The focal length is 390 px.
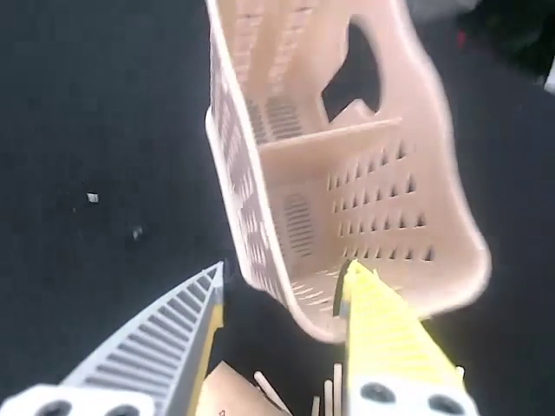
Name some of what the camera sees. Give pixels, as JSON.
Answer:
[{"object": "basket", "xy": [347, 199]}]

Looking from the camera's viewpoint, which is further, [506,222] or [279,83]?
[506,222]

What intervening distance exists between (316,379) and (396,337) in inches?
8.20

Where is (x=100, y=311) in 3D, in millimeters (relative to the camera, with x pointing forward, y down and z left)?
(258, 71, 109)

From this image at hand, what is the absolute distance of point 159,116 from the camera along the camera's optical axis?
0.27 meters

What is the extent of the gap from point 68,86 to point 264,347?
8.66 inches

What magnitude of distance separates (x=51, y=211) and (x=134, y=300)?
7.9cm

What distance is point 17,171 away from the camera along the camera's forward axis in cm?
25.4

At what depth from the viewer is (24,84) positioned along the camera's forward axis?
0.26 m

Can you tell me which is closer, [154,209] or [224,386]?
[224,386]

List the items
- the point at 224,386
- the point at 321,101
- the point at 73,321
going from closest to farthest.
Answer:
the point at 224,386 → the point at 73,321 → the point at 321,101

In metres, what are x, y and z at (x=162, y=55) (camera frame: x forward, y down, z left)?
(0.274, -0.102, 0.072)

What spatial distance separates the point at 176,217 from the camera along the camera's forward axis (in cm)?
26.7

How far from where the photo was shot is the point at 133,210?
26.3 cm

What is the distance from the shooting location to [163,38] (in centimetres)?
27.5

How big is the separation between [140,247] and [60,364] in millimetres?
89

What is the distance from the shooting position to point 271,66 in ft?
0.84

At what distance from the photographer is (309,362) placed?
0.28 meters
